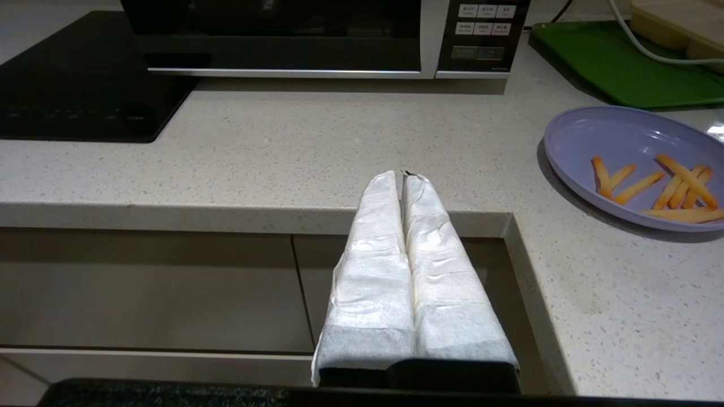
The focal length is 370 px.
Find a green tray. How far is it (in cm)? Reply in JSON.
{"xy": [645, 83], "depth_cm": 51.3}
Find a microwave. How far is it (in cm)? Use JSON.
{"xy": [252, 38], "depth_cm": 44.7}
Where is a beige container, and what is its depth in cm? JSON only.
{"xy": [680, 23], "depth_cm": 58.7}
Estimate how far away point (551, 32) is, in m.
0.636
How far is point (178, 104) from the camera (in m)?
0.468
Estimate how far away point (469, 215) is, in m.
0.347
